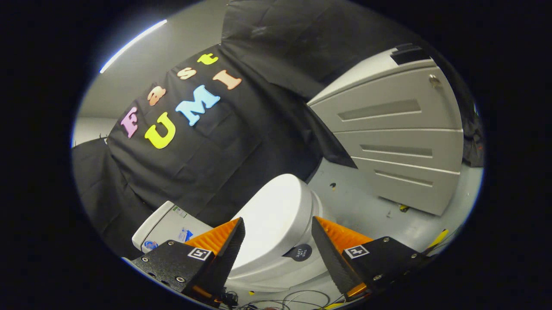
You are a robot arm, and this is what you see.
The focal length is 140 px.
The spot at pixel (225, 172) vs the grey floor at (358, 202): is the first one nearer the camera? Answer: no
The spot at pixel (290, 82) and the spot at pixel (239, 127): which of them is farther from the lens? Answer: spot at pixel (239, 127)
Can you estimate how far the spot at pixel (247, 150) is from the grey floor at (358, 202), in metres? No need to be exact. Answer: 0.97
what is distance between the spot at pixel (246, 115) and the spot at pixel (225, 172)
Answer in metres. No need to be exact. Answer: 0.60
